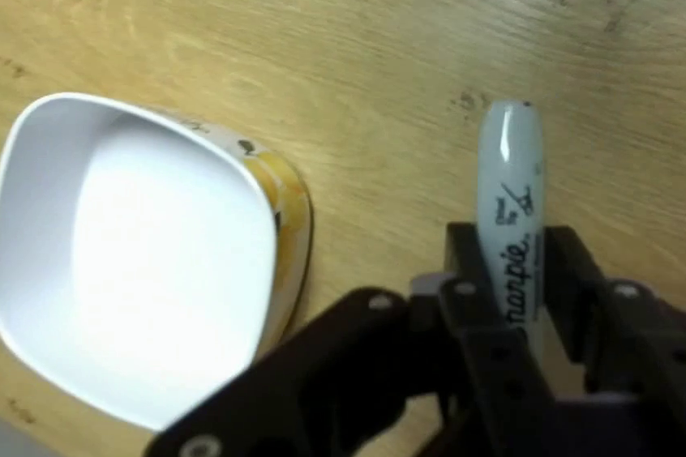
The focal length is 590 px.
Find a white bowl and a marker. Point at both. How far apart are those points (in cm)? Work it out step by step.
White bowl: pixel (136, 304), depth: about 39.5 cm
Marker: pixel (511, 156), depth: about 15.9 cm
Offset in the image plane: about 21.5 cm
Depth offset = 39.5 - 15.9 = 23.6 cm
Total distance = sqrt(offset in the image plane^2 + depth offset^2) = sqrt(21.5^2 + 23.6^2) = 31.9 cm
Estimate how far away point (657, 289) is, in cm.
31.0
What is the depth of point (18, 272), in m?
0.36
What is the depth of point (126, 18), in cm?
36.6
